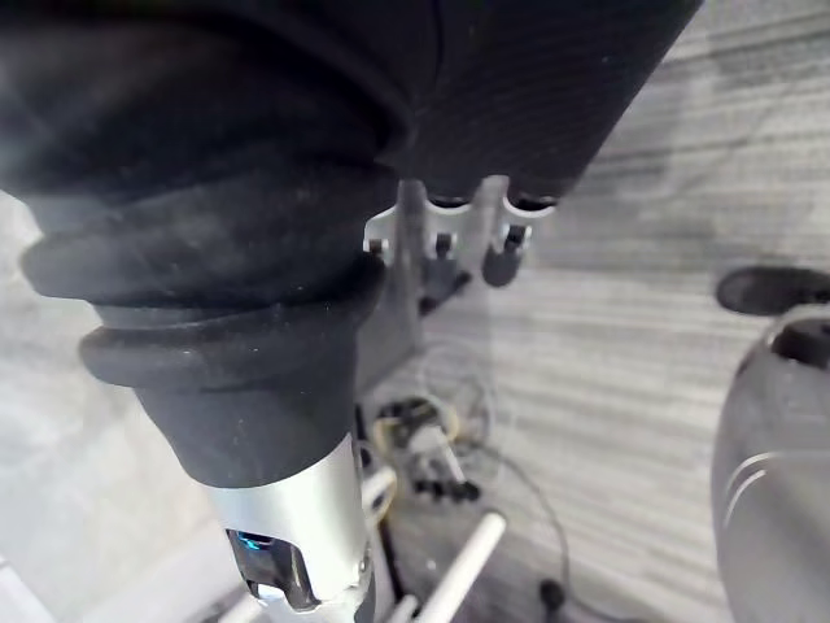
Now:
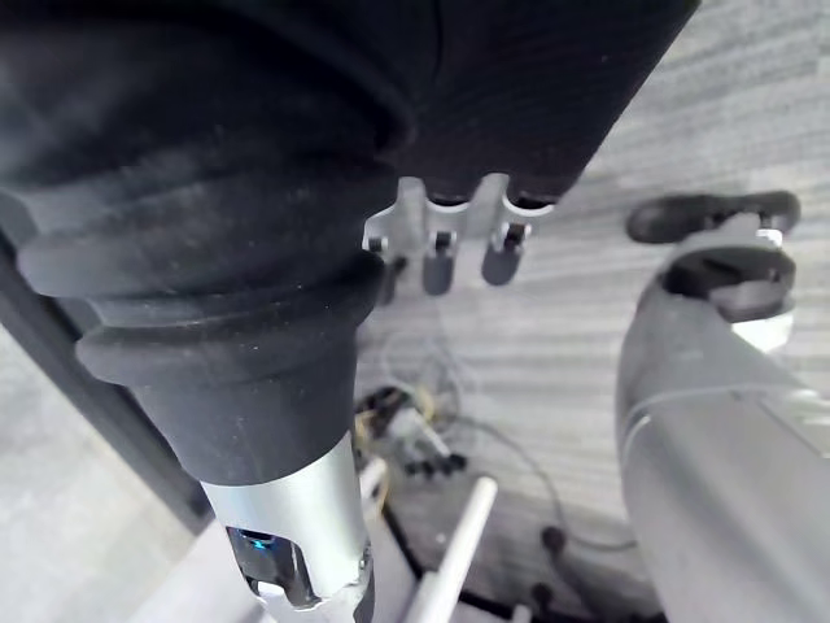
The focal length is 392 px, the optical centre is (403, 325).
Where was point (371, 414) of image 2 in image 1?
[394, 422]
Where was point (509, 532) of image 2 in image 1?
[506, 577]
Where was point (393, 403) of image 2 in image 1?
[420, 415]
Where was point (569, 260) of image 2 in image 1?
[645, 309]
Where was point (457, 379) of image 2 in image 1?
[492, 406]
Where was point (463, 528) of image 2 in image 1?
[461, 562]
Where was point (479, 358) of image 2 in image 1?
[520, 390]
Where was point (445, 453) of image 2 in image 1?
[459, 479]
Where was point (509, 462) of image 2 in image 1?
[525, 504]
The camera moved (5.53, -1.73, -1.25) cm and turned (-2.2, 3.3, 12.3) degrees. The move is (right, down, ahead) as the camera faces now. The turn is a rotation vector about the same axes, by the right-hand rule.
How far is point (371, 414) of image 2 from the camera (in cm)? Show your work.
Same point in image 1: (394, 422)
Lens distortion: small
With the camera's turn undone = (394, 422) rotated by (2.2, -3.3, -12.3) degrees = (391, 409)
Parallax in x = 391 - 371 = 20 px
Pixels from centre = 391 - 403 = -12 px
Depth = (focal length * move right - pixels from centre * move ahead) / parallax = (392 * 5.53 - (-12) * (-1.25)) / 20 = (2167.76 - 15) / 20 = 2152.76 / 20 = 107.6 cm
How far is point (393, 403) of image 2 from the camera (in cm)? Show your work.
Same point in image 1: (420, 415)
Lens distortion: small
With the camera's turn undone = (420, 415) rotated by (2.2, -3.3, -12.3) degrees = (415, 396)
Parallax in x = 415 - 393 = 22 px
Pixels from centre = 415 - 403 = 12 px
Depth = (focal length * move right - pixels from centre * move ahead) / parallax = (392 * 5.53 - 12 * (-1.25)) / 22 = (2167.76 - (-15)) / 22 = 2182.76 / 22 = 99.2 cm
